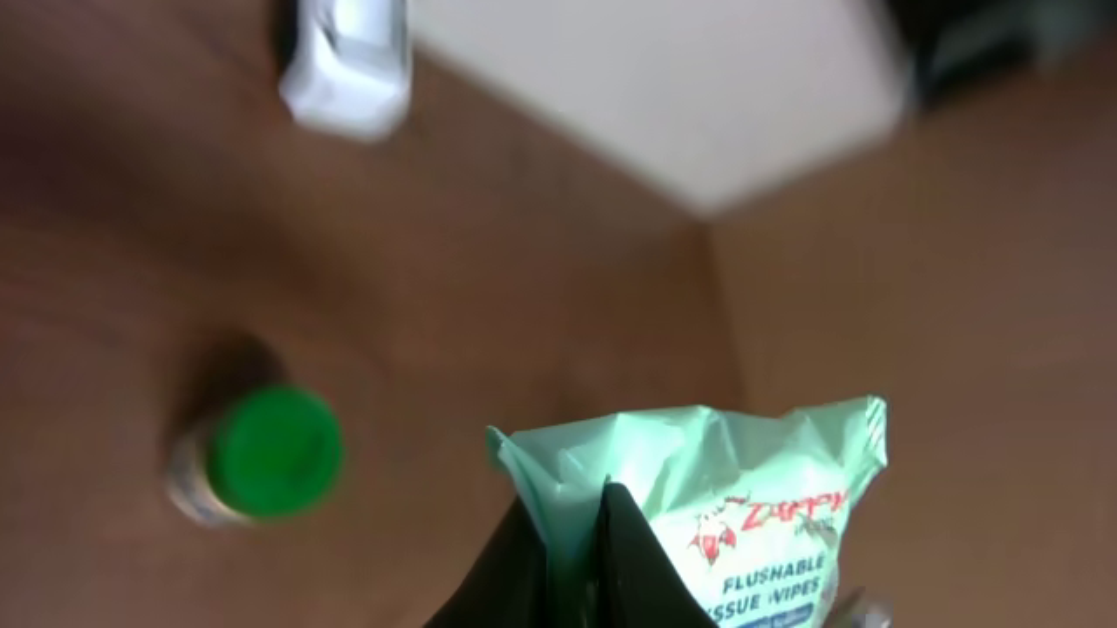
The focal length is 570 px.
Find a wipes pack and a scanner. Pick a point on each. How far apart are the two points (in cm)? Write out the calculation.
Wipes pack: at (733, 522), depth: about 10.9 cm
Scanner: at (346, 63), depth: about 42.8 cm
Offset in the image plane: about 30.4 cm
Depth offset = 42.8 - 10.9 = 31.9 cm
Straight-line distance = sqrt(offset in the image plane^2 + depth offset^2) = sqrt(30.4^2 + 31.9^2) = 44.1 cm
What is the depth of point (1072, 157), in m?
0.761
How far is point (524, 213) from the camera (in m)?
0.669
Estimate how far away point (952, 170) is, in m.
0.848
